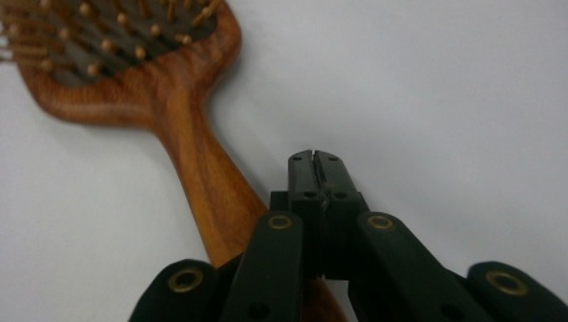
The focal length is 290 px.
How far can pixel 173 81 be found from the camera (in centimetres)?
9.7

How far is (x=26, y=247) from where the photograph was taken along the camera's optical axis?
98 mm

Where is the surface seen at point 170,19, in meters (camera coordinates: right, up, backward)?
(-0.041, 0.051, -0.104)

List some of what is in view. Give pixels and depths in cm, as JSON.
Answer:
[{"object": "hairbrush", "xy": [168, 101], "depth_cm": 9.4}]

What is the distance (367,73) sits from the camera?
0.452 feet

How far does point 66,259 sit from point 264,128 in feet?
0.276

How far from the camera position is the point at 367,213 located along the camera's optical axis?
0.073 meters

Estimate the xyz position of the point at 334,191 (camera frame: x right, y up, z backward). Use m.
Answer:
(0.014, -0.008, -0.078)

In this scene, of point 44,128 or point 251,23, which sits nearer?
point 44,128

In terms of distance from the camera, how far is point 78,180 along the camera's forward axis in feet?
0.351

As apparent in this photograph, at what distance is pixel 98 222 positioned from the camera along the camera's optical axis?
103mm

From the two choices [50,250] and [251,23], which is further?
[251,23]

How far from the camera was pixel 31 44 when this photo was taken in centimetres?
9.4

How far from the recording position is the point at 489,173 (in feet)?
0.409

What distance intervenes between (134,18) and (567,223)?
187 millimetres

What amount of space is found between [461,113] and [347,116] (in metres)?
0.055

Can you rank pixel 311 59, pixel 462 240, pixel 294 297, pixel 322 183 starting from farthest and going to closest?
pixel 311 59, pixel 462 240, pixel 322 183, pixel 294 297
